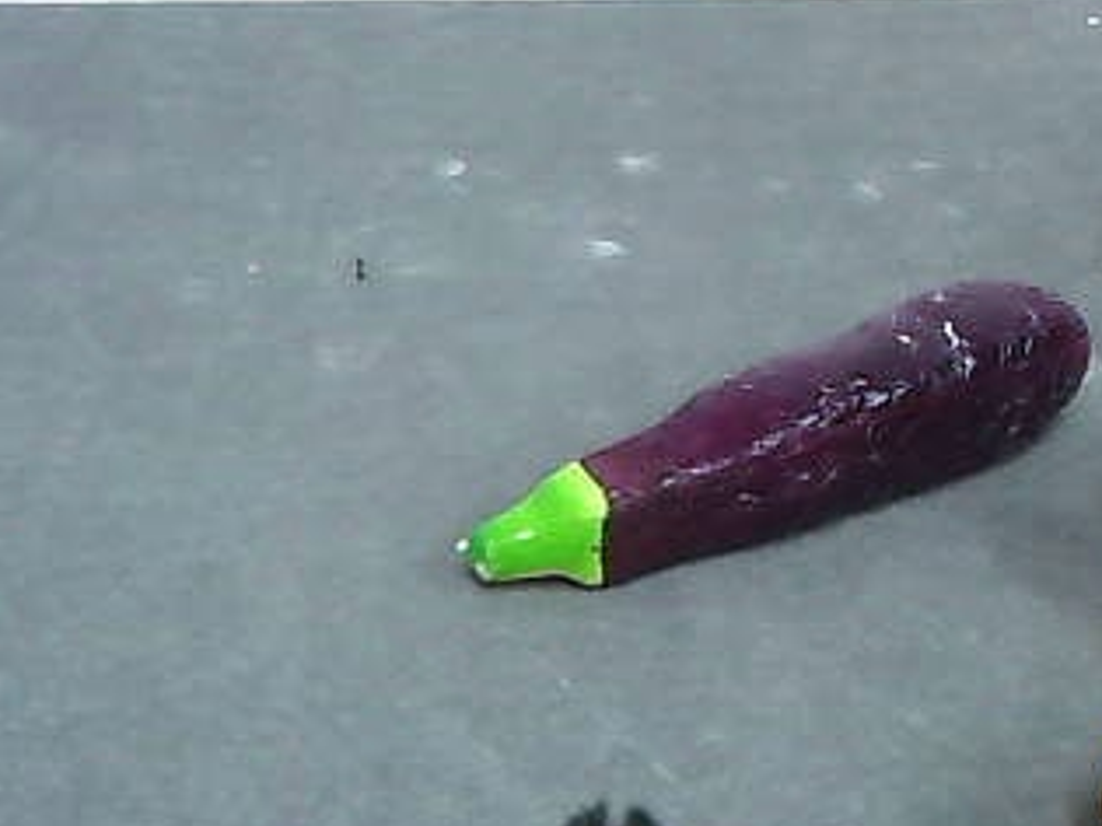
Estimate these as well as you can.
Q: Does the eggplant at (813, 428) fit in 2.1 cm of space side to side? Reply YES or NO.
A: NO
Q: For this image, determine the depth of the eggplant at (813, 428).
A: 35.7 cm
